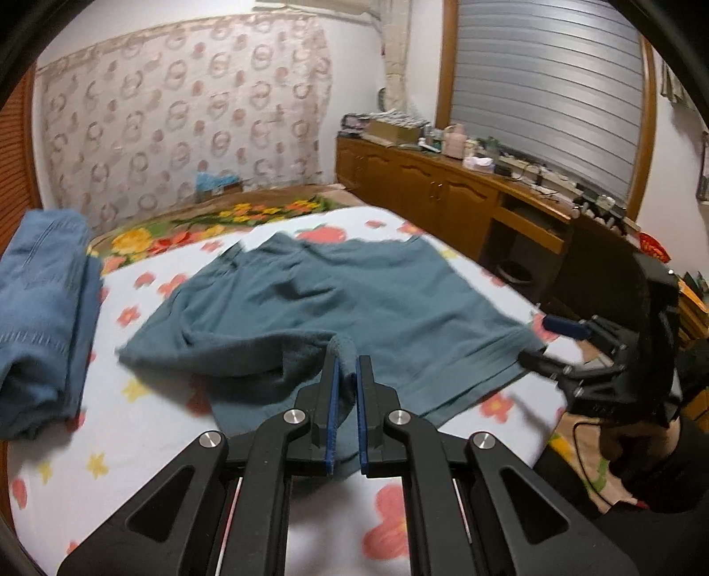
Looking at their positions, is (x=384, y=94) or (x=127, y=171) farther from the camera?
(x=384, y=94)

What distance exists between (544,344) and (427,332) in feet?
0.426

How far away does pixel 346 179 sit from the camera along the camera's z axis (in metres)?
1.993

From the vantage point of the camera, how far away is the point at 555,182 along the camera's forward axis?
1.054 metres

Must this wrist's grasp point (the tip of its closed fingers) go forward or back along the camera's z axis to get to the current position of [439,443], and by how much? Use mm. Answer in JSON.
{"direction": "back", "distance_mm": 65}

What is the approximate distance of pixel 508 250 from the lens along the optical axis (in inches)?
50.96

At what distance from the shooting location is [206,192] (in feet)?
5.001

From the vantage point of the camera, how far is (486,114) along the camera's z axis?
1258 mm

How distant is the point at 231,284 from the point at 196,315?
0.184ft

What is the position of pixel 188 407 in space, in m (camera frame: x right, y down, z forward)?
(-0.124, 0.084, 0.176)

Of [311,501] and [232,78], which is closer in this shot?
[311,501]

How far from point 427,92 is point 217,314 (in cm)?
203.0

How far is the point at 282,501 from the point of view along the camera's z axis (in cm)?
4.9

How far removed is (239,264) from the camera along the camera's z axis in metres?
0.312

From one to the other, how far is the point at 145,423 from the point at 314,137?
2100mm

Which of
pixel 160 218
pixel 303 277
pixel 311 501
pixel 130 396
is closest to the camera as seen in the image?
pixel 311 501

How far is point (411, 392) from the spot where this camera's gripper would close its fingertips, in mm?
92

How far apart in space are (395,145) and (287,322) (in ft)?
5.448

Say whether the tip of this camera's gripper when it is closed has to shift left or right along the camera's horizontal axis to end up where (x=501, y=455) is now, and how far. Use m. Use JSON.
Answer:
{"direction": "right", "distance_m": 0.043}

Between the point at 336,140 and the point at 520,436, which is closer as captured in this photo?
the point at 520,436

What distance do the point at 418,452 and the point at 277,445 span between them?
1.49 inches

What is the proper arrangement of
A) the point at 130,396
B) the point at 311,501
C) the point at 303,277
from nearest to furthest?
the point at 311,501
the point at 130,396
the point at 303,277

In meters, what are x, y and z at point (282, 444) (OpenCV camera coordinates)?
(-0.018, 0.039, 0.066)

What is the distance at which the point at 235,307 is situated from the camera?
0.869 ft

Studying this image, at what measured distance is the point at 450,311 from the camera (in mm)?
272

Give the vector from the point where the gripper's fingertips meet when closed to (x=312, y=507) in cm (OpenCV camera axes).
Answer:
(-2.2, 9.4, 0.2)

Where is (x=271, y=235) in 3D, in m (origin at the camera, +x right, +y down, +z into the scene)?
(-0.115, -0.096, 0.397)
